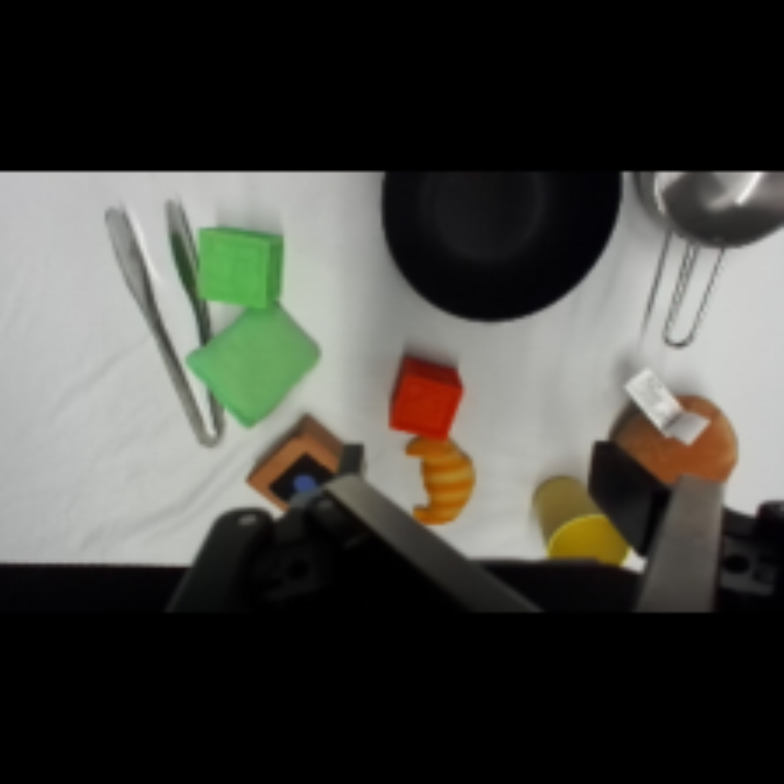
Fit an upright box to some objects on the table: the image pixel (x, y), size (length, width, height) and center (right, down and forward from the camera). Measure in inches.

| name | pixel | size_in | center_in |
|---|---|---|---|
| green block | [236, 267] | [2.4, 2.4, 2.0] | [-5.0, -4.4, 14.7] |
| red block | [428, 397] | [2.6, 2.4, 2.0] | [1.3, 0.1, 16.3] |

